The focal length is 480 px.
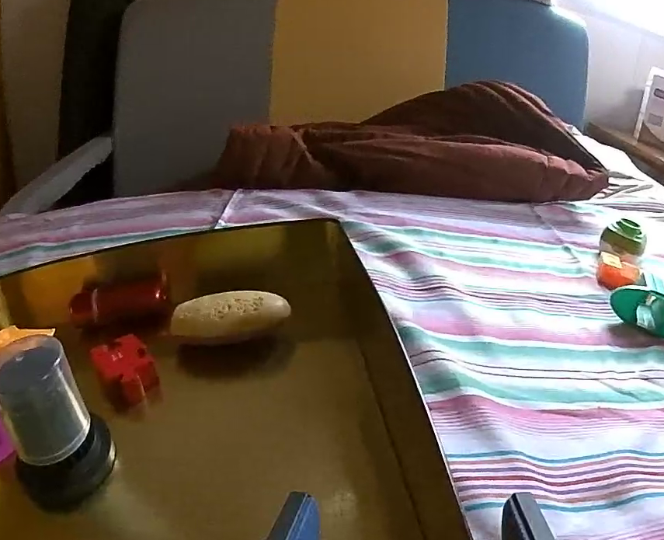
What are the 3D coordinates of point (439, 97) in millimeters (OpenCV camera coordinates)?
(168, -297, 758)

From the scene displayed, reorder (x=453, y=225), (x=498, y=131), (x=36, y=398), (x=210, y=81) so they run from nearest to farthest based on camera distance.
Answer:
(x=36, y=398)
(x=453, y=225)
(x=498, y=131)
(x=210, y=81)

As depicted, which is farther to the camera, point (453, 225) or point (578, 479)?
point (453, 225)

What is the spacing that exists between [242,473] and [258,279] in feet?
0.525

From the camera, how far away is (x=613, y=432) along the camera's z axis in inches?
8.66

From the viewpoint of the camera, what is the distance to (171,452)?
218mm

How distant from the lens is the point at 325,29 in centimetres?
97.2

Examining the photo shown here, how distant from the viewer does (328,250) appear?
13.14 inches

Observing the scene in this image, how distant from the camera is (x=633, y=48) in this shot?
1.219m

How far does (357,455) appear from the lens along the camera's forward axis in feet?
0.699

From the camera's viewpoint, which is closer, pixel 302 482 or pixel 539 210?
pixel 302 482

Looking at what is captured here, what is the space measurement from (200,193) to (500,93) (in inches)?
18.56

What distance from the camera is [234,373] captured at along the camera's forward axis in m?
0.269

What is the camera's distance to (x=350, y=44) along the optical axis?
0.981 m

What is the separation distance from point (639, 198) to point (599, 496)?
2.089ft

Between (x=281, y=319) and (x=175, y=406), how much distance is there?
8.2cm

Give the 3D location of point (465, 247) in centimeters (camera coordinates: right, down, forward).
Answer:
(12.3, -2.3, 43.4)

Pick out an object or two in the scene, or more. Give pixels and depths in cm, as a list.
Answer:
- gold tray [317, 429]: 22.9 cm
